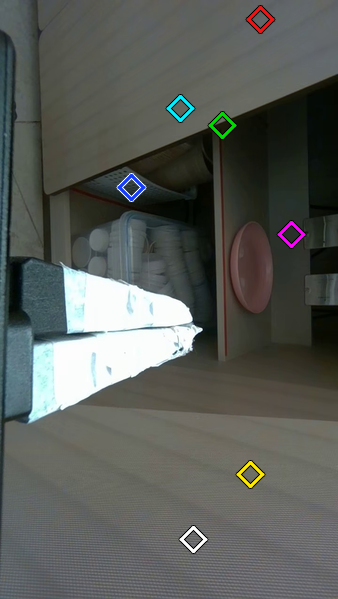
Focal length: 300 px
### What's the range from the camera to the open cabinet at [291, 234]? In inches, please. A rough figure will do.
30 inches

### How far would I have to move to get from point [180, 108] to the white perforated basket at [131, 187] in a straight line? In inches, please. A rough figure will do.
14 inches

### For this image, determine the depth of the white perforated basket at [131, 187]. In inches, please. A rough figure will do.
33 inches

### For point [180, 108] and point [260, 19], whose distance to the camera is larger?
point [180, 108]

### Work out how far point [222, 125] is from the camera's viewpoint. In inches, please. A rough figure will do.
18 inches

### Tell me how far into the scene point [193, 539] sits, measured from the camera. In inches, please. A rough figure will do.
8 inches

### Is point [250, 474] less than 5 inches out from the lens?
no

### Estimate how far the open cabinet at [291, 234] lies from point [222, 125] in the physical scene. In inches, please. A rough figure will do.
16 inches

